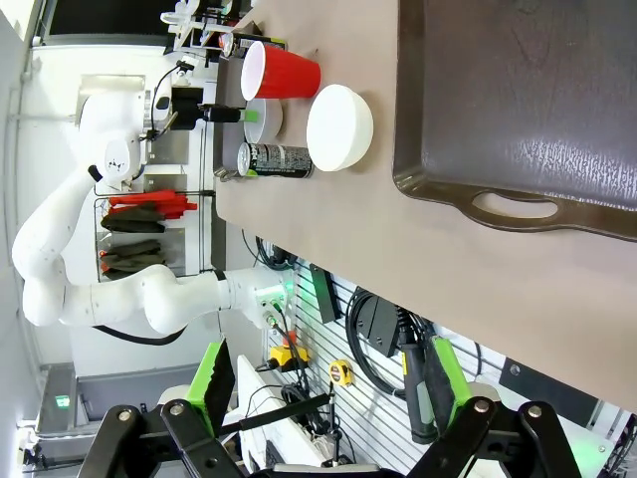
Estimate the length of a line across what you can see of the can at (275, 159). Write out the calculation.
Real span ≈ 4.6 cm
Edge pixels: (274, 175), (276, 145)
Span in pixels = √((276 − 274)² + (175 − 145)²) = 30 px
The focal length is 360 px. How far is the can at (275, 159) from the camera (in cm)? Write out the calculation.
Distance from the camera = focal length × real span ÷ span in pixels = 360 × 4.6 ÷ 30 = 55.2 cm
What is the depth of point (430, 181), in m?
0.367
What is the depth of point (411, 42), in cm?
34.9
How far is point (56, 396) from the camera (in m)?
3.072
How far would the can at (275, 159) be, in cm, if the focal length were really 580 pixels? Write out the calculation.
Distance from the camera = focal length × real span ÷ span in pixels = 580 × 4.6 ÷ 30 = 88.9 cm
